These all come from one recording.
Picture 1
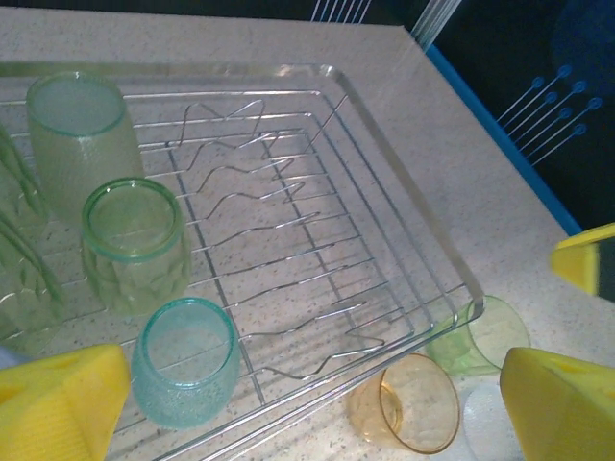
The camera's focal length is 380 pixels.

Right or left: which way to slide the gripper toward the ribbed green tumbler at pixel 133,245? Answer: Left
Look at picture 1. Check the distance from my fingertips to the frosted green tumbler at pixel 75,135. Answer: About 22.5 cm
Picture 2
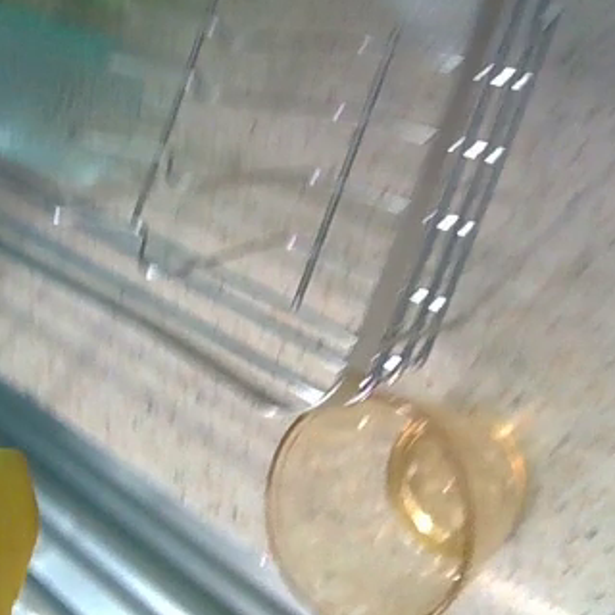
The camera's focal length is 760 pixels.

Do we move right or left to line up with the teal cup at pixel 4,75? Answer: Left
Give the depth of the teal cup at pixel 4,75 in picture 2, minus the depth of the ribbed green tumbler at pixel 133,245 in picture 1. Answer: 8.7 cm
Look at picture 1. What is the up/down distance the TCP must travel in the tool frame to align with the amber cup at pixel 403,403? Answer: 23.8 cm down
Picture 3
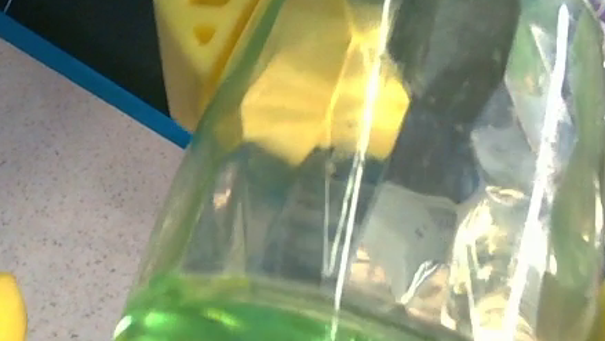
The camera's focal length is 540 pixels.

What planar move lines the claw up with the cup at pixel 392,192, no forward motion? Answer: 1.4 cm to the right; 3.1 cm up
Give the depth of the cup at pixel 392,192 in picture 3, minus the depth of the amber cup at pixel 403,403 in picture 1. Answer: -28.6 cm
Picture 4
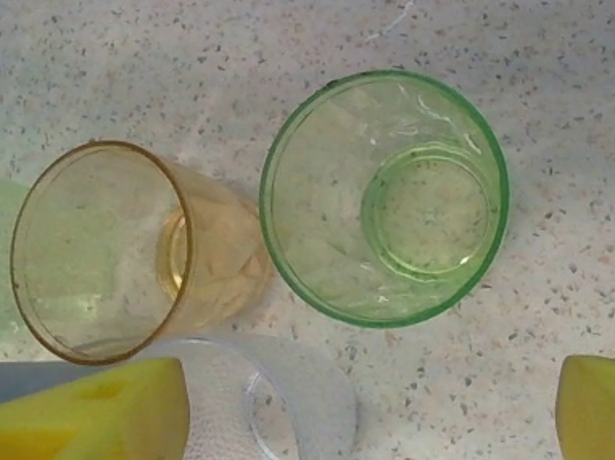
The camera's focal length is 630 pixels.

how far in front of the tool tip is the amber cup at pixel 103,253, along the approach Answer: About 14.0 cm
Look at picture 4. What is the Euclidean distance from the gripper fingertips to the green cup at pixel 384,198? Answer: About 16.5 cm
